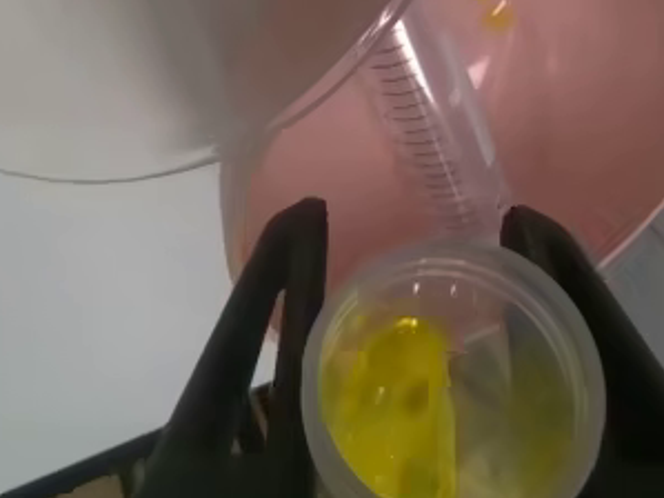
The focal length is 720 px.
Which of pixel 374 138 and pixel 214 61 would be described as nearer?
pixel 214 61

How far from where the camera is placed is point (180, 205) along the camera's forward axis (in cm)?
25.6

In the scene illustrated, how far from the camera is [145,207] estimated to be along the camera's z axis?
9.87 inches

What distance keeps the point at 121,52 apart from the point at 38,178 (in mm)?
50

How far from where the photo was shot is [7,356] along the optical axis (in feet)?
0.908

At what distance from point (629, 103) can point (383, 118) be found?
0.261 feet

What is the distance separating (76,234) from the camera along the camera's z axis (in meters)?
0.247

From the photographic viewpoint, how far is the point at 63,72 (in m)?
0.204

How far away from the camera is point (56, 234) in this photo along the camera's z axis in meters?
0.244

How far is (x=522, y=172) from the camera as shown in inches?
10.19

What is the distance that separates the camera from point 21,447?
1.055ft

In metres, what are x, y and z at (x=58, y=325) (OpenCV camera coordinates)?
(-0.103, 0.029, 0.275)

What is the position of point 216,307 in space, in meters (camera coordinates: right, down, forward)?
(-0.048, 0.025, 0.304)

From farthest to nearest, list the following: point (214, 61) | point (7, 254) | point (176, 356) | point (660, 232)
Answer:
point (660, 232), point (176, 356), point (7, 254), point (214, 61)

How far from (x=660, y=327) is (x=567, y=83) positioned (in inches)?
10.02

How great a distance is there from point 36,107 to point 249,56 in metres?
0.064

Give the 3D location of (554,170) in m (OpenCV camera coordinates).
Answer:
(0.078, -0.028, 0.253)

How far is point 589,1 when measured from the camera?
212 millimetres

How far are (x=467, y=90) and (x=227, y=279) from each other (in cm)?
12.1

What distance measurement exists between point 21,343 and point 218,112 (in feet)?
0.397

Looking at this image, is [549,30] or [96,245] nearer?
[549,30]

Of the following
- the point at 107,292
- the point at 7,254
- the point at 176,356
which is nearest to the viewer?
the point at 7,254
